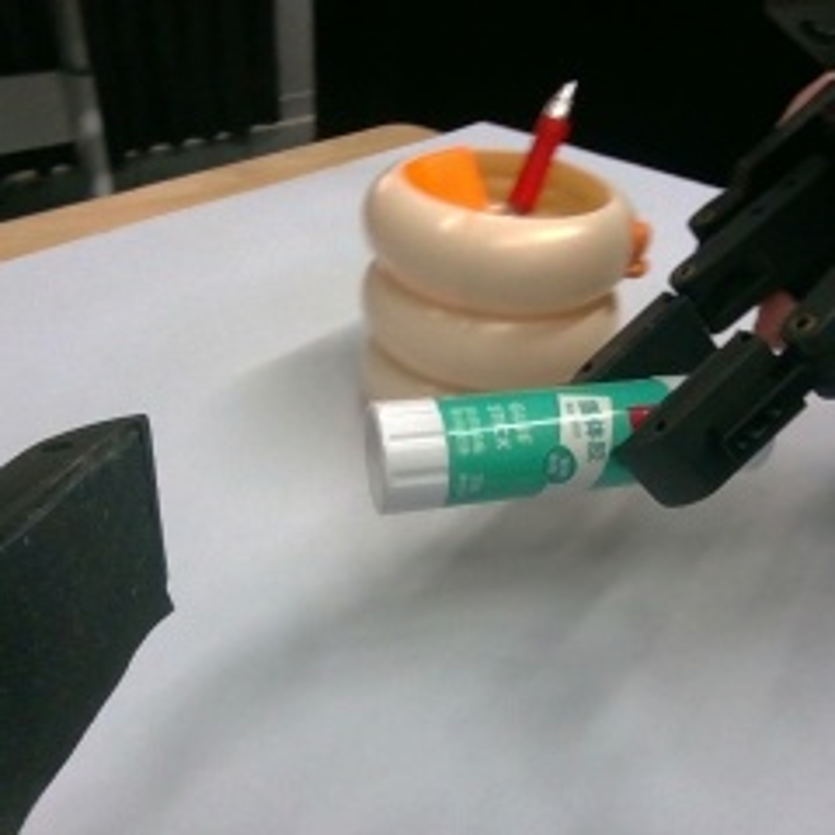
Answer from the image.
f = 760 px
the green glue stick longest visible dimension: 57 mm
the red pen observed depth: 298 mm
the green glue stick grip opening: 23 mm
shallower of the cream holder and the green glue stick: The green glue stick
